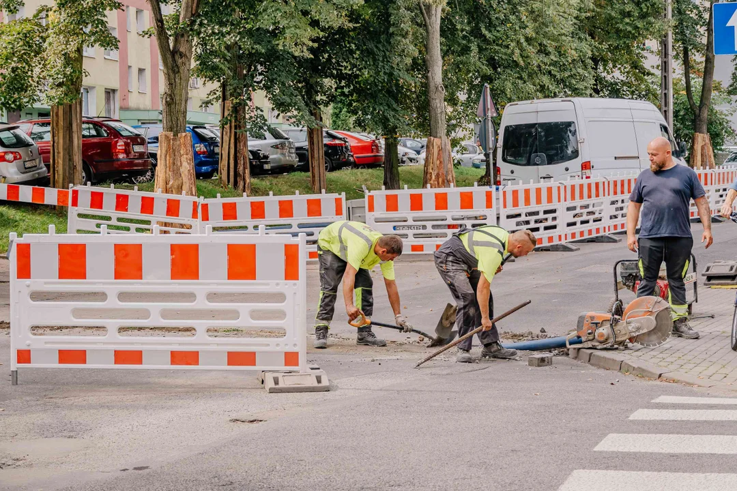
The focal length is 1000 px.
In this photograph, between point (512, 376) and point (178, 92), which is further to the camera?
point (178, 92)

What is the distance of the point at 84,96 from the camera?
44.8 m

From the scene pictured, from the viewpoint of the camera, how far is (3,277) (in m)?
15.0

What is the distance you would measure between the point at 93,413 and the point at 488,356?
366 centimetres

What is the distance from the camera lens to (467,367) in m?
8.53

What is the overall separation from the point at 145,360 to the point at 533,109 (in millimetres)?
15215

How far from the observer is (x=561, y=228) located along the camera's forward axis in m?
19.3

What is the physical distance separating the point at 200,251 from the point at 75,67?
13878mm

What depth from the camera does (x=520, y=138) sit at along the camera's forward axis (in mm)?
21688

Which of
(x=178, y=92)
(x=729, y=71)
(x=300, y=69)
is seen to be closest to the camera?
(x=178, y=92)

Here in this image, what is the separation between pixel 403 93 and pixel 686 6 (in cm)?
1450

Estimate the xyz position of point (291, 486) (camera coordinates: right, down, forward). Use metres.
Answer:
(-0.37, 1.18, 4.87)

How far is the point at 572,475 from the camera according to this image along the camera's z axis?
4969 millimetres

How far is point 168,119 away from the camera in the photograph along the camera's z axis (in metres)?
18.4

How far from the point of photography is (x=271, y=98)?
943 inches

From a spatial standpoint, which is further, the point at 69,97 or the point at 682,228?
the point at 69,97

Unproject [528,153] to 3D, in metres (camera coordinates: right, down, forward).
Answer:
(3.44, -1.97, 21.48)

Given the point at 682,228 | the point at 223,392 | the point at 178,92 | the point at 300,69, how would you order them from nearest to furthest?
the point at 223,392 → the point at 682,228 → the point at 178,92 → the point at 300,69

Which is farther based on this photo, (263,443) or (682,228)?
(682,228)

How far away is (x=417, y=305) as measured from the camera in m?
12.6

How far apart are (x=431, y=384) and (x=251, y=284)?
1.57m

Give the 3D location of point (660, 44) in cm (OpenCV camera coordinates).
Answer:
(983, -677, 3369)

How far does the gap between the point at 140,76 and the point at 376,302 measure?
39.9 metres
